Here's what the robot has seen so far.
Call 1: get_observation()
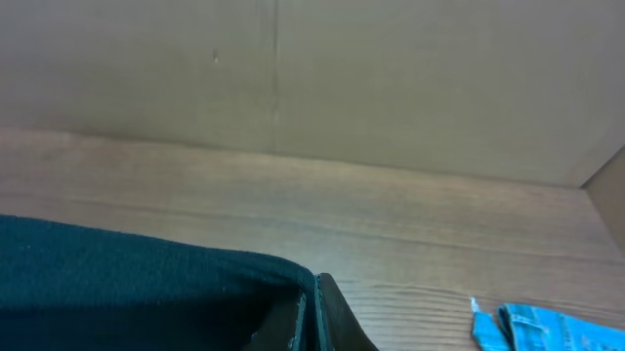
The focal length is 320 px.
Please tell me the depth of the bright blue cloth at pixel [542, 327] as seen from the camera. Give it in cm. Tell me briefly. 43.2 cm, roughly.
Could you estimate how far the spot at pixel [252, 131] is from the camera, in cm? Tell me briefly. I'd estimate 63.8 cm.
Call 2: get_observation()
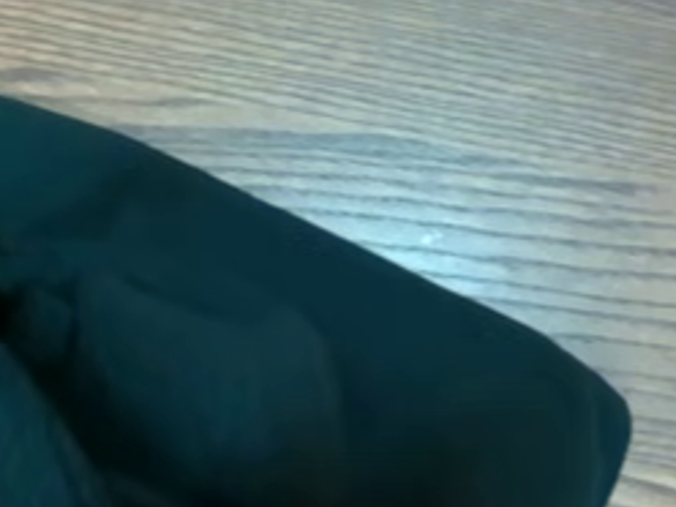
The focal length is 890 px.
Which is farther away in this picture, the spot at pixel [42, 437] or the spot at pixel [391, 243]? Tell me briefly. Farther: the spot at pixel [391, 243]
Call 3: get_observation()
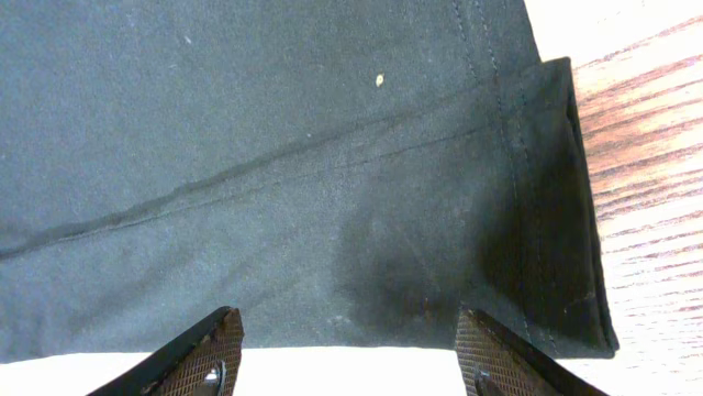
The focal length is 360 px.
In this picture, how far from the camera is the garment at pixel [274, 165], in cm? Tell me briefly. I'd estimate 15.2 cm.
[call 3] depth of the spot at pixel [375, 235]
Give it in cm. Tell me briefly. Depth: 14.4 cm.
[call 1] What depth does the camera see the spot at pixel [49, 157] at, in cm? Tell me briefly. Its depth is about 63.9 cm.
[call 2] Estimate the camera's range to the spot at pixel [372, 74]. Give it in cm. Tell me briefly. Roughly 39.8 cm from the viewpoint.
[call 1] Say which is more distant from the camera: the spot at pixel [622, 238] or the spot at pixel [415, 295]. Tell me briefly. The spot at pixel [622, 238] sits farther back.
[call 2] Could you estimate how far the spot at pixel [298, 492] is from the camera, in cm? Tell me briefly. Approximately 33.3 cm.
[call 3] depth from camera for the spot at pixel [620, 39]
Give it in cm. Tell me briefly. Close to 9.7 cm.
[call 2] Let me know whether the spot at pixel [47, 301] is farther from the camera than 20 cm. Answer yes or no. Yes.
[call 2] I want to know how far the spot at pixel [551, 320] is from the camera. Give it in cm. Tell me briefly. 37.5 cm, roughly.
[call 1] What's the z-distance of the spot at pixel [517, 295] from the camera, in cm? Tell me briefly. I'd estimate 51.4 cm.
